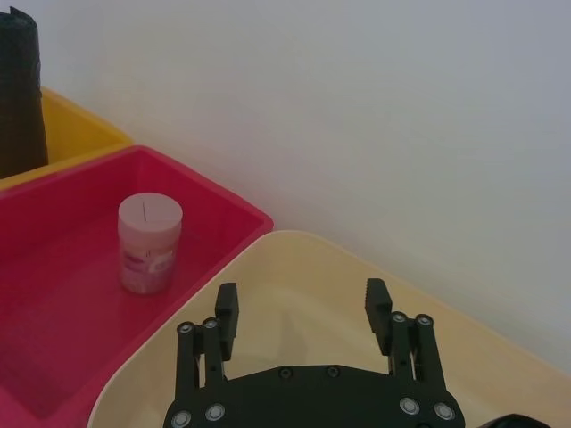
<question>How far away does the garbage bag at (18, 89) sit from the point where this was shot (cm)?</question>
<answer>30.8 cm.</answer>
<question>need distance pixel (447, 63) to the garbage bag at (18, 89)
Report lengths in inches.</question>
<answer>14.1 in.</answer>
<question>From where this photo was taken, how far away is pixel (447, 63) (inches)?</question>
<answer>10.0 in.</answer>
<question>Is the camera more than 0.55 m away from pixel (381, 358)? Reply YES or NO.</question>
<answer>NO.</answer>
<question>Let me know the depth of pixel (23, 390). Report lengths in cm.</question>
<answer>23.2 cm.</answer>
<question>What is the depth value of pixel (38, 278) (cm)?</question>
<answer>29.1 cm.</answer>
